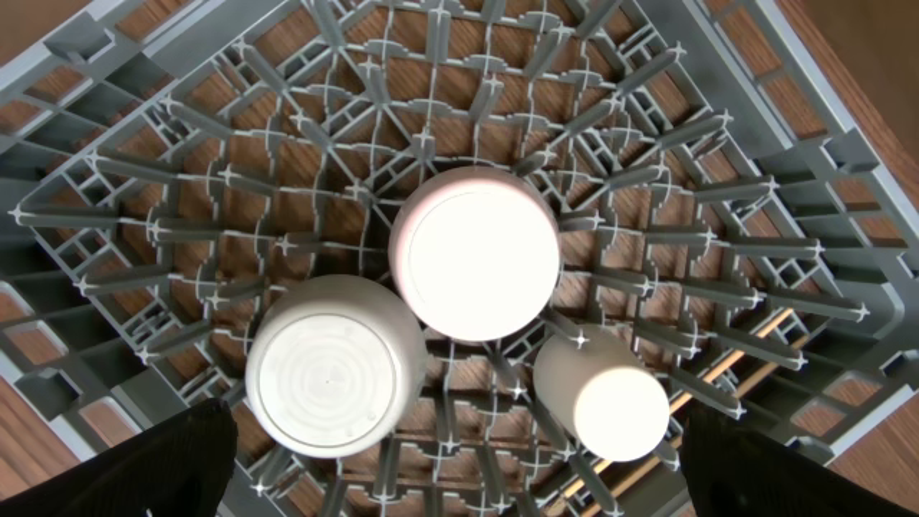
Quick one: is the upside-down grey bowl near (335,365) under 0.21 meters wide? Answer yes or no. Yes.
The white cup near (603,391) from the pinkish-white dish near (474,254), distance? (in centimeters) 11.0 centimeters.
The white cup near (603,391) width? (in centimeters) 6.2 centimeters.
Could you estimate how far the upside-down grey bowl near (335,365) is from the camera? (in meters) 0.278 meters.
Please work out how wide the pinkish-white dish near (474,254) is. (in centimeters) 10.4 centimeters.
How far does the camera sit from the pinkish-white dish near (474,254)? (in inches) 10.9 inches.
